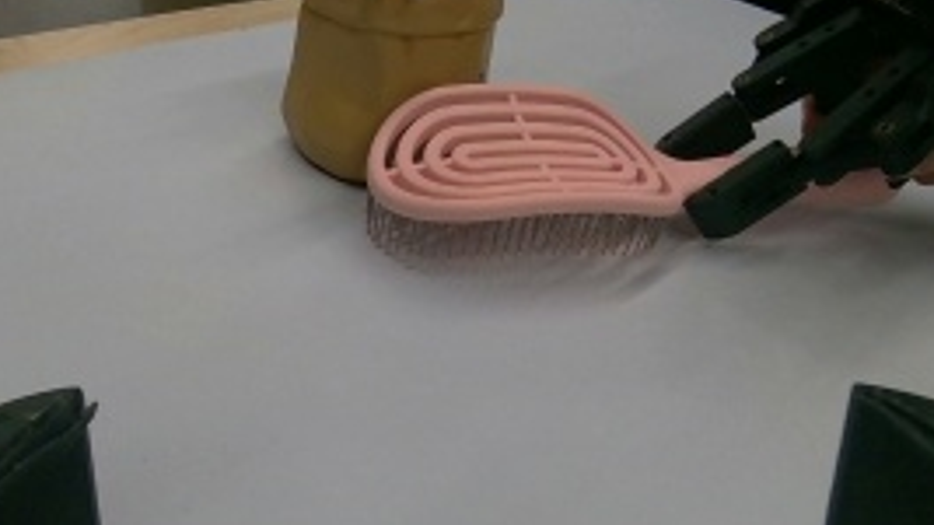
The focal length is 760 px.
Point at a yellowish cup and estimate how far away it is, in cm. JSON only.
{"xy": [383, 61], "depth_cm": 27.4}
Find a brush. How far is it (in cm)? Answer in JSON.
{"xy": [522, 166], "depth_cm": 26.7}
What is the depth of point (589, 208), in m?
0.261
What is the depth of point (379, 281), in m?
0.261
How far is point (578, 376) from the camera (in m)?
0.235
